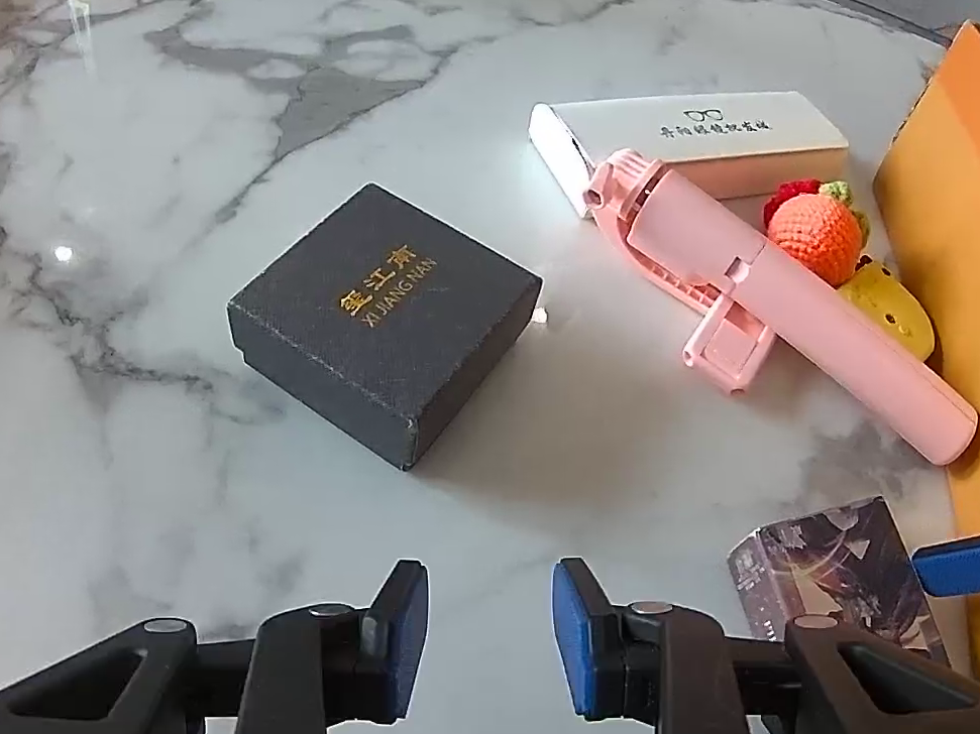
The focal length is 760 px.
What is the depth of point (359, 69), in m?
0.356
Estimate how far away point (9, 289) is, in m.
0.253
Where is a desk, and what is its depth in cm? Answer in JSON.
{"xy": [314, 58], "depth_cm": 35.6}
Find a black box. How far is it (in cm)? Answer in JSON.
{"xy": [385, 323], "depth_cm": 22.8}
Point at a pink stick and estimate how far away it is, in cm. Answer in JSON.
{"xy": [778, 300], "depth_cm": 26.5}
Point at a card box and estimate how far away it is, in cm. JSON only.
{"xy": [839, 573], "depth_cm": 21.7}
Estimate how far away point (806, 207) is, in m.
0.293
